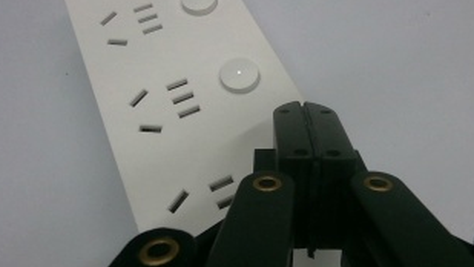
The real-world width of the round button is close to 15 mm.
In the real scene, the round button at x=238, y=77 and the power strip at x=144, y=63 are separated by 36 mm, point to point.
